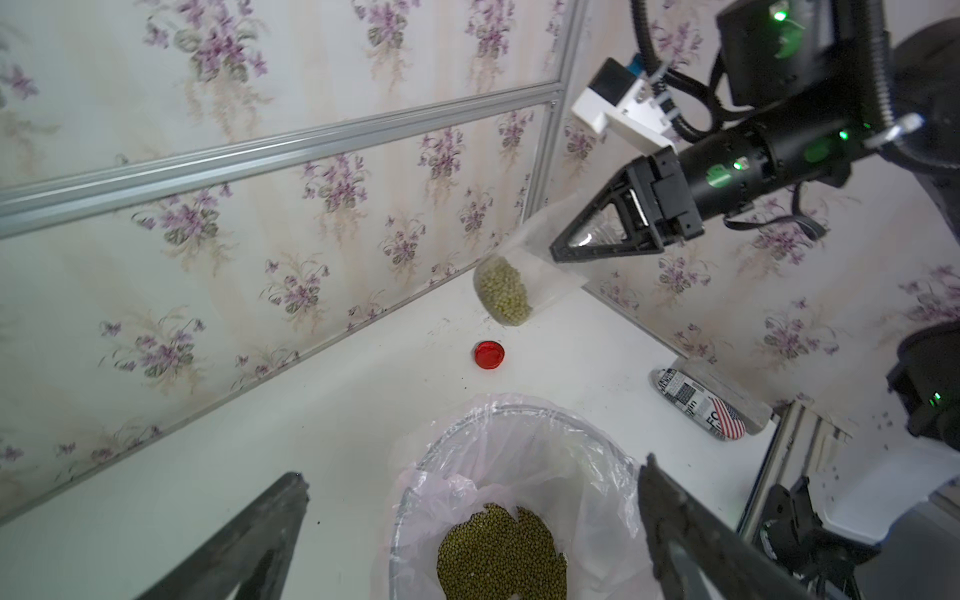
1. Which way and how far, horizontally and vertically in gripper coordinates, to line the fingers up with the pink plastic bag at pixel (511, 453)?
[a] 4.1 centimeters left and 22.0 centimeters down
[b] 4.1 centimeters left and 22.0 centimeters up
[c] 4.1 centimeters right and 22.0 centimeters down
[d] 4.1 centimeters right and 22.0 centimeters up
[c]
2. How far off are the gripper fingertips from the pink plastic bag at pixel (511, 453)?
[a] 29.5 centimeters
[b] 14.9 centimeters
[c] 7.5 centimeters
[a]
